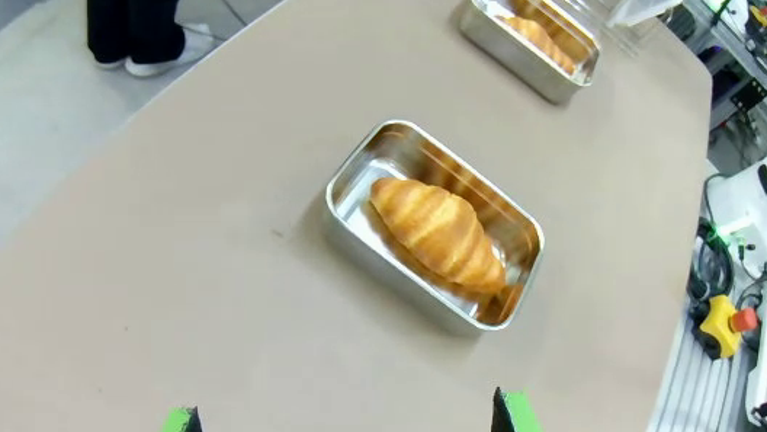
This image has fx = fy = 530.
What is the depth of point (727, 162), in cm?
207.8
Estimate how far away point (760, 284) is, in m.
0.82
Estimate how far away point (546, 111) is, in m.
0.60
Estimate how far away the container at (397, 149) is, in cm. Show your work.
Real size ≈ 19.1 cm
Edges: (346, 162), (523, 299)
Apparent size = √((523 − 346)² + (299 − 162)²) = 224 px
Distance = focal length × real size / apparent size = 530 × 19.1 / 224 = 45.2 cm
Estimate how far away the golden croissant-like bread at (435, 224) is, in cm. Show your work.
Real size ≈ 14.0 cm
Edges: (388, 177), (499, 288)
Apparent size = √((499 − 388)² + (288 − 177)²) = 157 px
Distance = focal length × real size / apparent size = 530 × 14.0 / 157 = 47.3 cm
